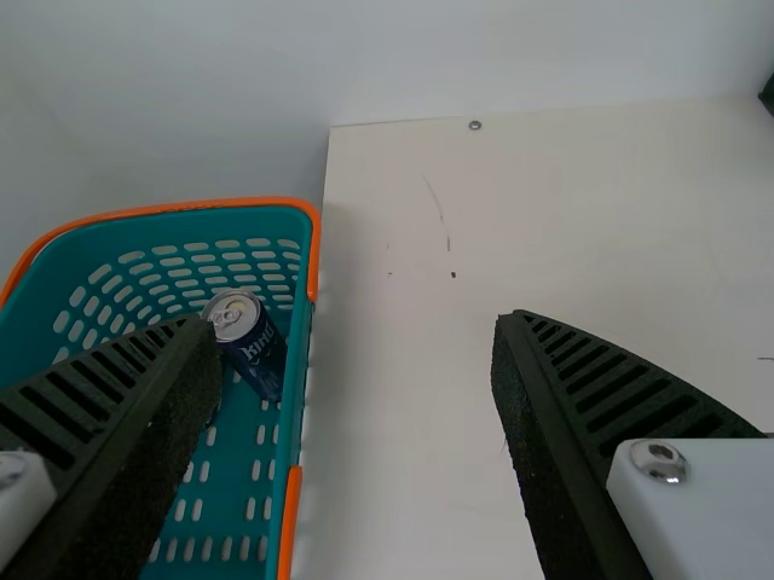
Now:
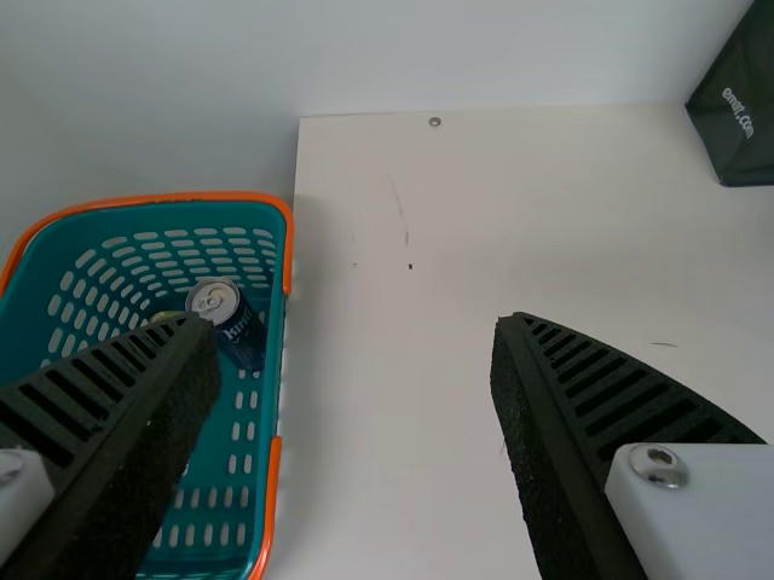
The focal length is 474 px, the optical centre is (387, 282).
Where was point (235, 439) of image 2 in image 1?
[255, 479]
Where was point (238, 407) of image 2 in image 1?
[260, 443]
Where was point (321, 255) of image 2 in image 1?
[351, 265]
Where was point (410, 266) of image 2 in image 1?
[453, 274]
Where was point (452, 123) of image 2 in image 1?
[494, 126]
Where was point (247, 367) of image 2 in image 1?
[270, 397]
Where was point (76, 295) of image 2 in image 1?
[87, 313]
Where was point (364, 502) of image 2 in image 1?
[404, 555]
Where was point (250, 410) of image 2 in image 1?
[273, 445]
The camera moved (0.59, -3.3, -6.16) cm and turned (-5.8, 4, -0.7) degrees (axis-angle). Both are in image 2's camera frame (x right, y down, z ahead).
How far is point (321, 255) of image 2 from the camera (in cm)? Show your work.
In image 1: (351, 265)
Lens distortion: small
Without the rotation = (351, 265) rotated by (5.8, -4, 0.7) degrees = (317, 216)
Disparity in y = 216 − 255 = -39 px
Pixels from centre = 216 − 282 = -66 px
Depth = (focal length × move down − pixels from centre × move ahead) / disparity = (474 × (-3.3) − (-66) × (-6.16)) / (-39) = (-1564.2 − 406.56) / (-39) = -1970.76 / (-39) = 50.5 cm
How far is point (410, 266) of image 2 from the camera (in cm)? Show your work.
In image 1: (453, 274)
Lens distortion: small
Without the rotation = (453, 274) rotated by (5.8, -4, 0.7) degrees = (420, 227)
Disparity in y = 227 − 266 = -39 px
Pixels from centre = 227 − 282 = -55 px
Depth = (focal length × move down − pixels from centre × move ahead) / disparity = (474 × (-3.3) − (-55) × (-6.16)) / (-39) = (-1564.2 − 338.8) / (-39) = -1903 / (-39) = 48.8 cm
